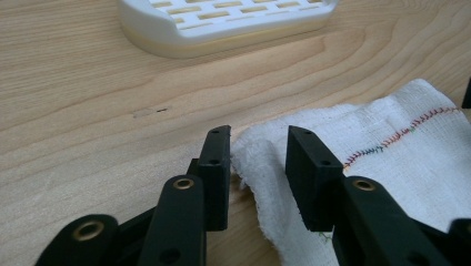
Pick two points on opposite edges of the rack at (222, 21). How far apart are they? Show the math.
True span ≈ 13.8 cm
Edge pixels: (122, 29), (316, 29)
Span in the image = 316 - 122 = 194 px
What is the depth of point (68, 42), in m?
0.134
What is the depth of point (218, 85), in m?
0.139
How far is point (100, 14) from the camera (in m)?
0.151
